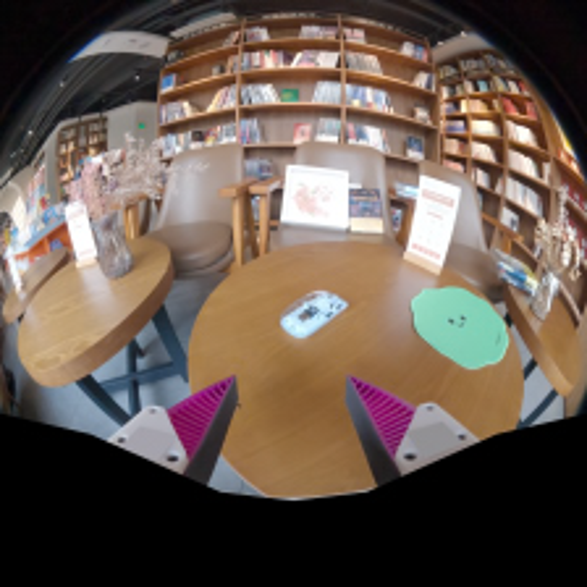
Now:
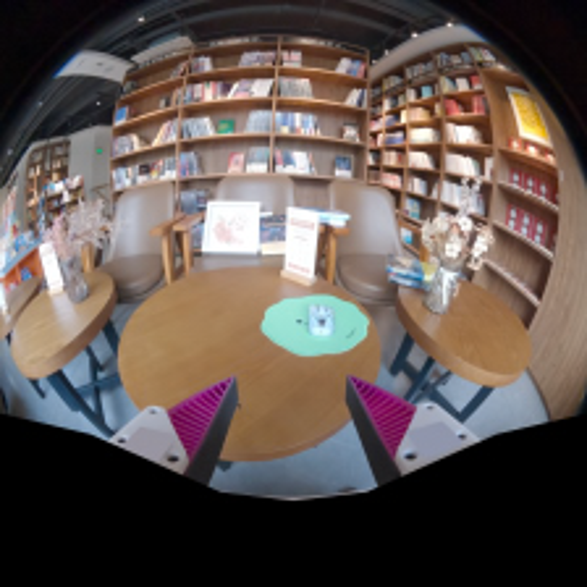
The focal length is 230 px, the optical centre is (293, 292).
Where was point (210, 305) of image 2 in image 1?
[333, 290]
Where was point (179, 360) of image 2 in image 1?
[314, 383]
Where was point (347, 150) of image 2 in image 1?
[417, 132]
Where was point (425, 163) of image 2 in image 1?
[488, 156]
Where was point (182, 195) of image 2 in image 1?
[245, 161]
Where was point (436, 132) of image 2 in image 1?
[496, 127]
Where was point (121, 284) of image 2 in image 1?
[178, 255]
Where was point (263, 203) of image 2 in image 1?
[350, 173]
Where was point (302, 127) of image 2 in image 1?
[374, 102]
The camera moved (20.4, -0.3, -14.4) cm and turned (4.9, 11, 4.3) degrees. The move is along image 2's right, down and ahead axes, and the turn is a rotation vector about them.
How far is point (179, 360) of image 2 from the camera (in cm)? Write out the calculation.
Same point in image 1: (314, 383)
Lens distortion: too large to triangulate
Depth ~ 38.9 cm
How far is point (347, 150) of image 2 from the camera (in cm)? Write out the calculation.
Same point in image 1: (417, 132)
Lens distortion: too large to triangulate
Depth ~ 202.0 cm
